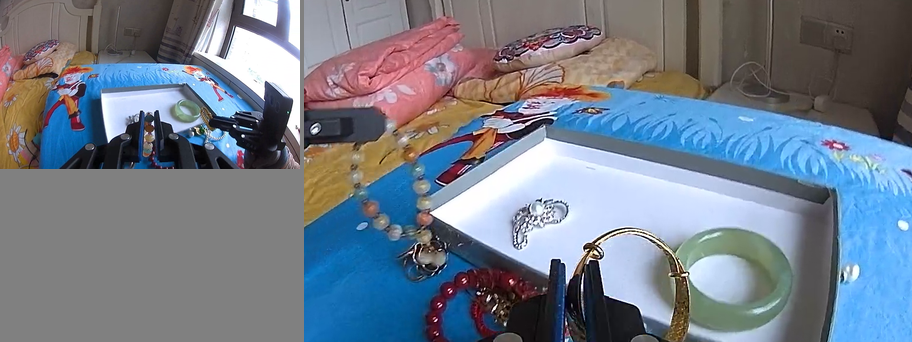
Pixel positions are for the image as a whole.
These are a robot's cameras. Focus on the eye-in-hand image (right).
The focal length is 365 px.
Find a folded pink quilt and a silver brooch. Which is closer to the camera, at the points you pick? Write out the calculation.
Folded pink quilt: pixel (391, 71), depth: about 101.1 cm
Silver brooch: pixel (538, 216), depth: about 27.8 cm
Compare the depths: 27.8 < 101.1
Answer: silver brooch
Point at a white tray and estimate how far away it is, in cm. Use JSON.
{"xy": [744, 171], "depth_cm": 27.5}
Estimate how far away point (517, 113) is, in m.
0.521
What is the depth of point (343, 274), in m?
0.252
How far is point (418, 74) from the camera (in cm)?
108.8
